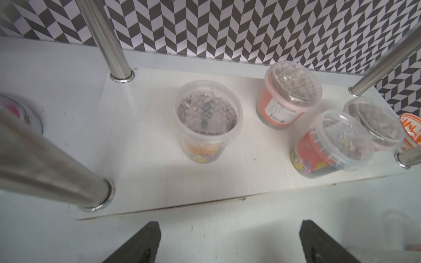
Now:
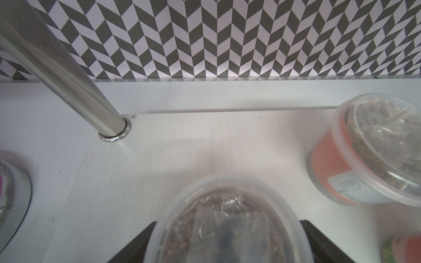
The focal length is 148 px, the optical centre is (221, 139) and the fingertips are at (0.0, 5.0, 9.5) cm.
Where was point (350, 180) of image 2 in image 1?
[272, 105]
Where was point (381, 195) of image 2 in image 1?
[286, 109]
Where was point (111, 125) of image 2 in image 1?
[123, 69]
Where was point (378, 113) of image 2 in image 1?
[287, 71]
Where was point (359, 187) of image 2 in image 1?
[276, 108]
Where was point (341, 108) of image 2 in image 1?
[269, 69]
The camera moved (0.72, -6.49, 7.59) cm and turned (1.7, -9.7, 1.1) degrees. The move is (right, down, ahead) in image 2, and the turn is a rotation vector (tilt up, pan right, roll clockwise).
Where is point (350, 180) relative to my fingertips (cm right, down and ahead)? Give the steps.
In image 1: (272, 105)
Lens distortion: small, but non-square pixels can throw off triangulation
Depth ≈ 10.2 cm
Right of the camera ≈ 8.9 cm
Down from the camera ≈ 2.6 cm
From the fingertips = (right, down, depth) - fingertips = (8.9, 2.6, 10.2) - (0.0, 5.0, 9.5) = (8.9, -2.4, 0.7) cm
Is that point where the fingertips would close? no
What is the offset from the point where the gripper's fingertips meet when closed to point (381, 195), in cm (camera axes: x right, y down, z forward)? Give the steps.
In image 1: (286, 109)
Lens distortion: small, but non-square pixels can throw off triangulation
Depth ≈ 8.9 cm
Right of the camera ≈ 9.7 cm
Down from the camera ≈ 3.1 cm
From the fingertips = (right, down, depth) - fingertips = (9.7, 3.1, 8.9) - (0.0, 5.0, 9.5) = (9.7, -1.9, -0.6) cm
Is that point where the fingertips would close? no
